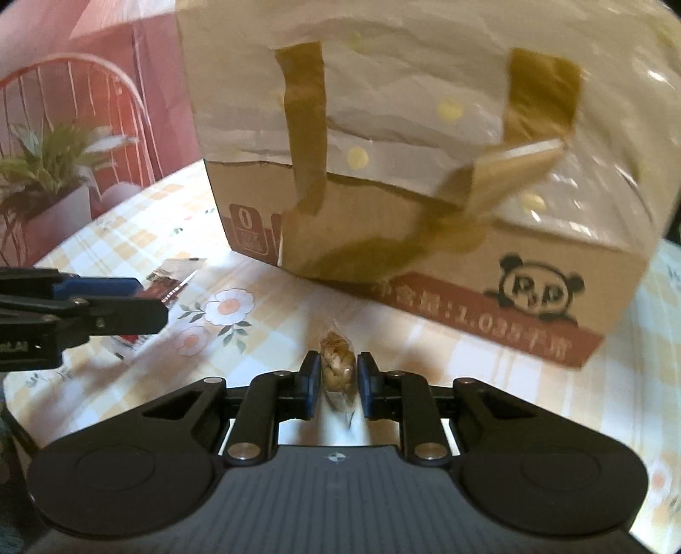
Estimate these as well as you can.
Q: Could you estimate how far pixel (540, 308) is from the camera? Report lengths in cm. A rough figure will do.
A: Approx. 14 centimeters
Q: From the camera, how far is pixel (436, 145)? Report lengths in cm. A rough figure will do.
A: Approx. 12 centimeters
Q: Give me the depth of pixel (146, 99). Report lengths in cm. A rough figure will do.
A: Approx. 41 centimeters
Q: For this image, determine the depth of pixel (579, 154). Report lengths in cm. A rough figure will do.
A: Approx. 9 centimeters
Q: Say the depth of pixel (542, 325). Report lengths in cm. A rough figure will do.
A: Approx. 14 centimeters
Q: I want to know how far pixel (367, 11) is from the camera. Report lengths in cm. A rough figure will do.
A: Approx. 10 centimeters
